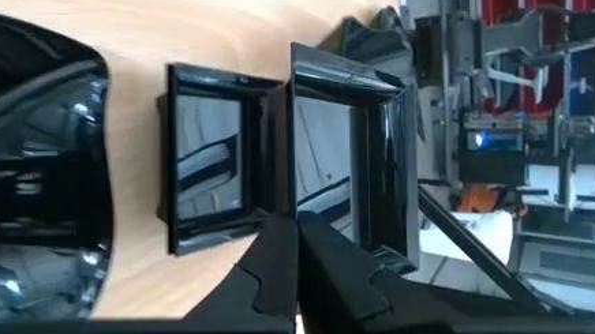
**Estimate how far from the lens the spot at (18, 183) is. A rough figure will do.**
4 inches.

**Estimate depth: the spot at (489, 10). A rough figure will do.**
129 inches.

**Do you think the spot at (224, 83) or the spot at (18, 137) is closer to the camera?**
The spot at (18, 137).

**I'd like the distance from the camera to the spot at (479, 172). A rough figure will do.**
151 inches.

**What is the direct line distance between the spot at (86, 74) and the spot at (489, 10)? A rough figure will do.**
143 inches.

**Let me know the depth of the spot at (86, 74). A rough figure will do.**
4 inches.

